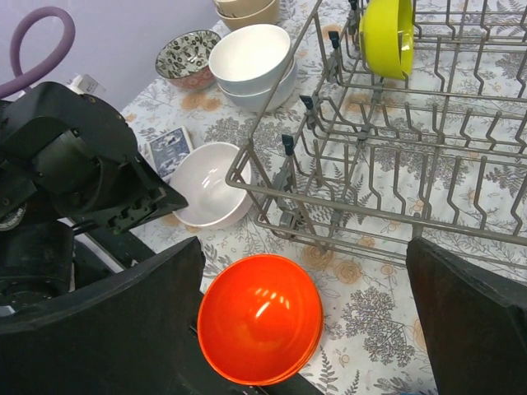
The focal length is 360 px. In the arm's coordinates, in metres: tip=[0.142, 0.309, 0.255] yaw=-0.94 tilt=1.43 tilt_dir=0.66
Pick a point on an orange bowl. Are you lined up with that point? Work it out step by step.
Orange bowl: at (259, 314)
Going straight down, the gripper lands at: (364, 346)
Gap right in the image ~ -0.093 m
Gap up in the image ~ 0.024 m
Image right, in the arm's axes = (cos(yaw), sin(yaw)) = (cos(-0.94), sin(-0.94)) = (0.590, -0.808)
Image up, in the arm's axes = (-sin(yaw), cos(yaw)) = (0.808, 0.590)
Move = gap right * image right + gap up * image up = -0.093 * (0.590, -0.808) + 0.024 * (0.808, 0.590) = (-0.035, 0.089) m
Goal = tip + move = (0.142, 0.309) + (-0.035, 0.089) = (0.107, 0.398) m
Distance to move = sqrt((-0.035)**2 + 0.089**2) = 0.096 m
Lined up (within 0.02 m)? 0.096 >= 0.02, so no
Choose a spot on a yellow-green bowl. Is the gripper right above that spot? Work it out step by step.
Yellow-green bowl: at (398, 57)
Going straight down, the gripper lands at: (364, 346)
Gap right in the image ~ 0.075 m
Gap up in the image ~ 0.294 m
Image right, in the arm's axes = (cos(yaw), sin(yaw)) = (cos(-0.94), sin(-0.94)) = (0.590, -0.808)
Image up, in the arm's axes = (-sin(yaw), cos(yaw)) = (0.808, 0.590)
Move = gap right * image right + gap up * image up = 0.075 * (0.590, -0.808) + 0.294 * (0.808, 0.590) = (0.282, 0.113) m
Goal = tip + move = (0.142, 0.309) + (0.282, 0.113) = (0.424, 0.422) m
Distance to move = sqrt(0.282**2 + 0.113**2) = 0.304 m
Lined up (within 0.02 m)? 0.304 >= 0.02, so no
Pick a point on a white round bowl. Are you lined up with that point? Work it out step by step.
White round bowl: at (249, 102)
Going straight down, the gripper lands at: (364, 346)
Gap right in the image ~ -0.125 m
Gap up in the image ~ 0.317 m
Image right, in the arm's axes = (cos(yaw), sin(yaw)) = (cos(-0.94), sin(-0.94)) = (0.590, -0.808)
Image up, in the arm's axes = (-sin(yaw), cos(yaw)) = (0.808, 0.590)
Move = gap right * image right + gap up * image up = -0.125 * (0.590, -0.808) + 0.317 * (0.808, 0.590) = (0.182, 0.288) m
Goal = tip + move = (0.142, 0.309) + (0.182, 0.288) = (0.324, 0.597) m
Distance to move = sqrt(0.182**2 + 0.288**2) = 0.341 m
Lined up (within 0.02 m)? 0.341 >= 0.02, so no
